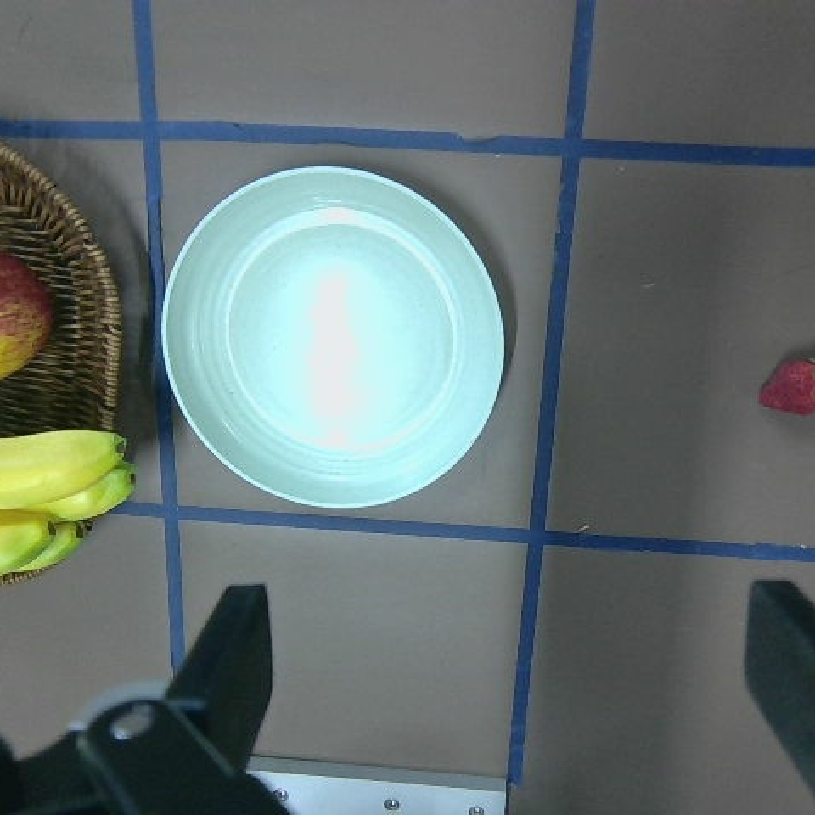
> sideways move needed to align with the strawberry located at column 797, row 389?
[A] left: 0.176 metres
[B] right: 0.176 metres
B
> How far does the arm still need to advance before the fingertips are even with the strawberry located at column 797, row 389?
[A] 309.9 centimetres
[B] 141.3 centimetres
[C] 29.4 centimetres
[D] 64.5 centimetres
C
